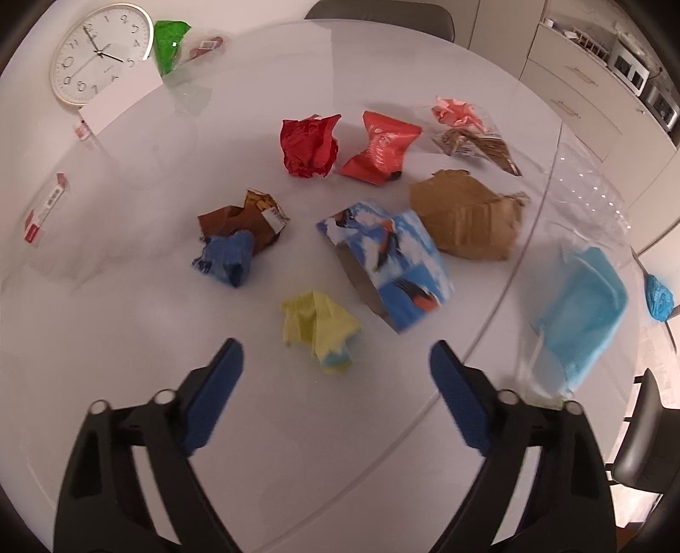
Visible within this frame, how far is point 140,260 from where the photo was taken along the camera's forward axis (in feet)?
0.627

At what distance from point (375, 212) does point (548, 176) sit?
0.815ft

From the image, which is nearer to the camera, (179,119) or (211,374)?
(211,374)

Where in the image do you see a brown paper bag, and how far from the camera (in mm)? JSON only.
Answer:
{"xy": [467, 221], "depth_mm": 152}

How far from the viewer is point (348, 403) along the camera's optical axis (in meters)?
0.149

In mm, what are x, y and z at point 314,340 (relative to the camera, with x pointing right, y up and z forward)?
(-12, -37, 149)

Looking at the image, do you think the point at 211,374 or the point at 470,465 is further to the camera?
the point at 470,465

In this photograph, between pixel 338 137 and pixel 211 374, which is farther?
pixel 338 137

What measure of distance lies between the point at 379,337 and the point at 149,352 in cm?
17.4

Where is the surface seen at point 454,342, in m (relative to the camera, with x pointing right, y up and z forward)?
(0.080, -0.044, 0.161)

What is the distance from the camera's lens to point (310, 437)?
5.55 inches

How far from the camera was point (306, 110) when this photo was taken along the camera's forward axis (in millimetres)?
261

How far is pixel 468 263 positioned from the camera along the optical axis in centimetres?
18.3

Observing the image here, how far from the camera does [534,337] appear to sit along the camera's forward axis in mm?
158

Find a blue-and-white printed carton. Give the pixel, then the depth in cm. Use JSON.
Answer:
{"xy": [391, 255], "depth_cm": 14.9}

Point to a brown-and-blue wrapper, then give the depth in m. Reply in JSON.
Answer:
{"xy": [237, 238], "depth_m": 0.150}

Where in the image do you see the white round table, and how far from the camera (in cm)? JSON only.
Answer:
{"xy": [127, 319], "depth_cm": 17.0}

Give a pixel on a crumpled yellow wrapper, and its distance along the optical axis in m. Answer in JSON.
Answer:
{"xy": [314, 323], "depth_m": 0.155}

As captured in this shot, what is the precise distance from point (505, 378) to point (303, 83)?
0.411m

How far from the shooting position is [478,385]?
7.2cm

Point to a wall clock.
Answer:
[99,51]

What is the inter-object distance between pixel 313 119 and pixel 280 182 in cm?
6.8

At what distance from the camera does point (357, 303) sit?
0.174m
